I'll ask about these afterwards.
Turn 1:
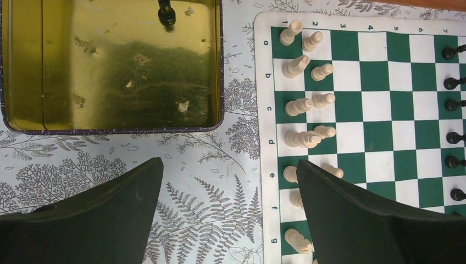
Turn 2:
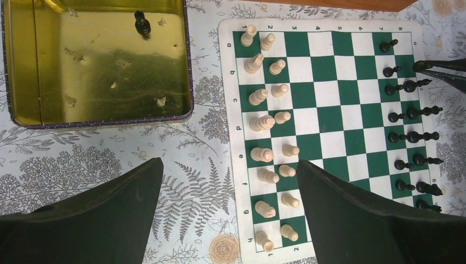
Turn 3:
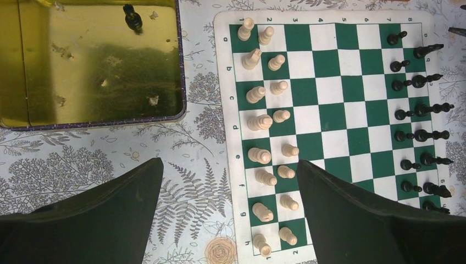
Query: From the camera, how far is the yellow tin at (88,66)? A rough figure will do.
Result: It's 267 mm away.
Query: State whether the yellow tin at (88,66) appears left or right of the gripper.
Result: My answer: left.
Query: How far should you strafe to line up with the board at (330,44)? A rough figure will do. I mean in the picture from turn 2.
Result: Estimate: 143 mm right.
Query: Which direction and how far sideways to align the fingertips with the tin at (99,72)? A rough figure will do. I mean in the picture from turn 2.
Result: Should be 160 mm left.
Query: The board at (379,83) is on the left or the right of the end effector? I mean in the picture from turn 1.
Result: Right, I think.
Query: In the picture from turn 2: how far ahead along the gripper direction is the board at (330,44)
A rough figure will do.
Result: 244 mm more.
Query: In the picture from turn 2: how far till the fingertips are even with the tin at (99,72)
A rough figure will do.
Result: Roughly 156 mm.
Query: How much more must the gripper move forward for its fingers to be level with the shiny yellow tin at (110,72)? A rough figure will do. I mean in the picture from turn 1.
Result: 119 mm.
